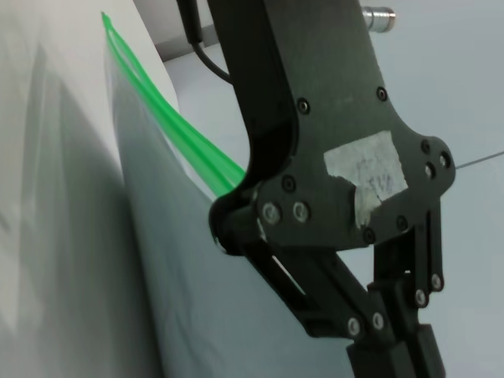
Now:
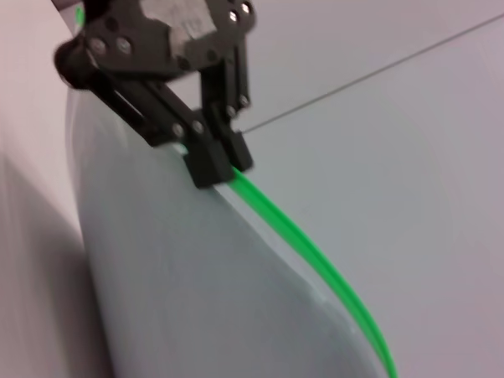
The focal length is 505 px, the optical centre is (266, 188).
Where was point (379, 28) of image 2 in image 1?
[496, 111]
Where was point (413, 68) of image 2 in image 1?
out of view
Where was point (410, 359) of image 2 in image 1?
out of view
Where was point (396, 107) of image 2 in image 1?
out of view
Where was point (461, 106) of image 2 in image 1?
out of view
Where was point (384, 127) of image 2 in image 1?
[497, 219]
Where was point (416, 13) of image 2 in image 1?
out of view
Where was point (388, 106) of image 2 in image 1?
[503, 197]
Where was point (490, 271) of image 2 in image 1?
out of view
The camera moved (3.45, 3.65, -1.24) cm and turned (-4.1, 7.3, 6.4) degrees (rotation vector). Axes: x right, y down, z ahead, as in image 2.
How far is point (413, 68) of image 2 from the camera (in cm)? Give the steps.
Match in image 1: out of view, so can't triangulate
Depth: about 55.7 cm
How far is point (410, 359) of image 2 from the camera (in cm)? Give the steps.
Match in image 1: out of view, so can't triangulate
Depth: about 42.9 cm
